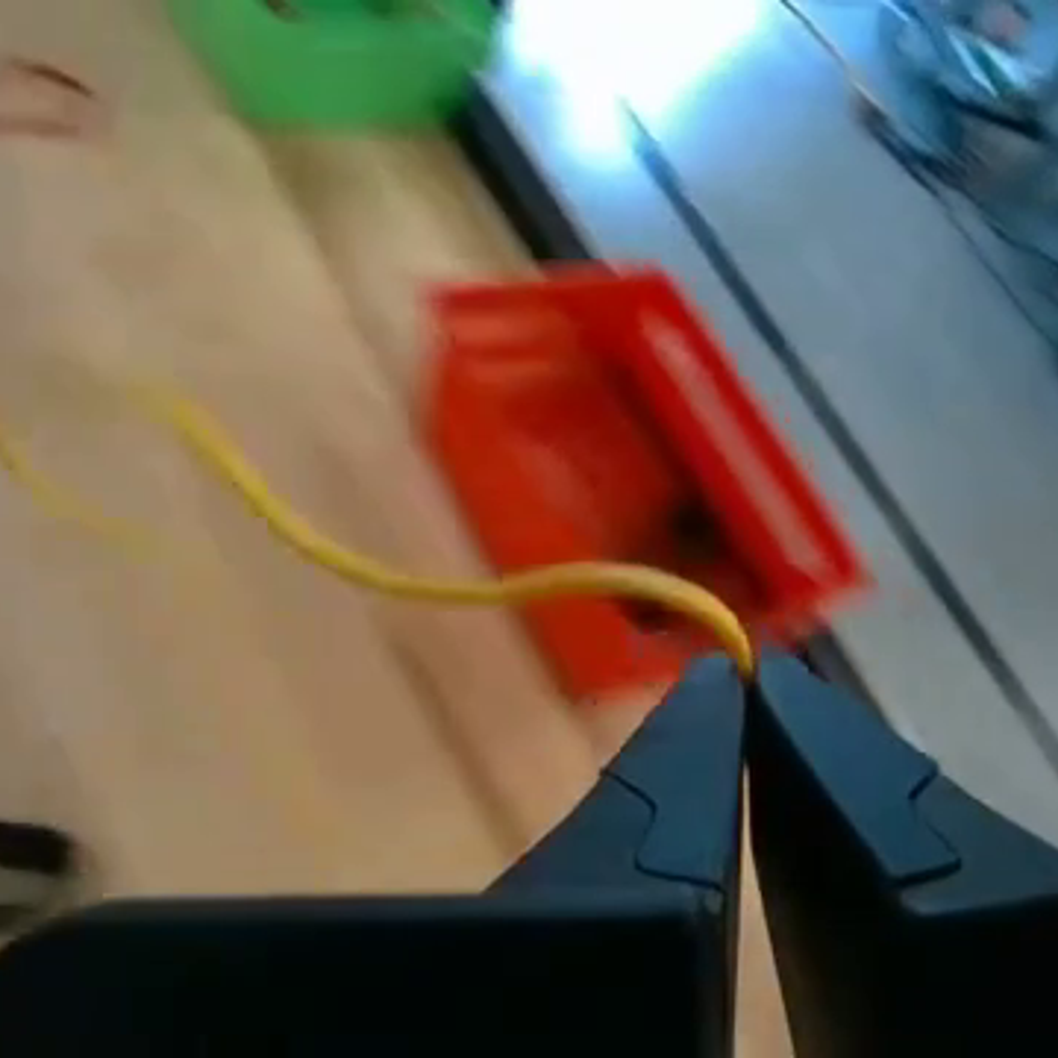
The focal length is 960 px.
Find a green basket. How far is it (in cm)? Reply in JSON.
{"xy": [327, 63], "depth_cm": 36.7}
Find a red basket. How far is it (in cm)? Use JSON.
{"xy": [615, 456], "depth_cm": 38.2}
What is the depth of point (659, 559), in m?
0.358
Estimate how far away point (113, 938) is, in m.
0.033
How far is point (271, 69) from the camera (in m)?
0.356
